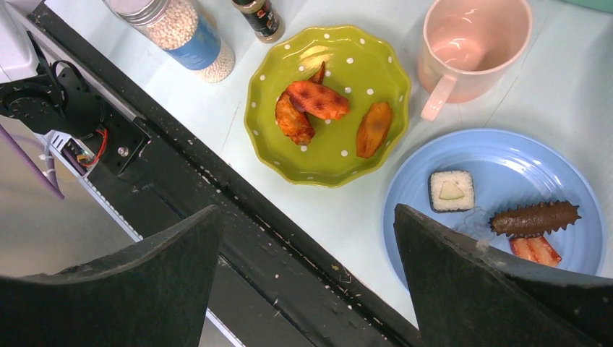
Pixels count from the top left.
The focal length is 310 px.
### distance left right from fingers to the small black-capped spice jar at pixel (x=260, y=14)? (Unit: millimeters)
left 56 mm

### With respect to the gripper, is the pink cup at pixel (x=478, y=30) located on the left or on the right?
right

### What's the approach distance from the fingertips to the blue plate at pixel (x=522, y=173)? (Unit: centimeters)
11.9 cm

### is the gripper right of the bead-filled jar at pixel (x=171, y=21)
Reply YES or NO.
YES

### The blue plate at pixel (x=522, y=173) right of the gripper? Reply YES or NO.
YES

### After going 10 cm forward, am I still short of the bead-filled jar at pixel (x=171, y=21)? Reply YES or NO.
YES

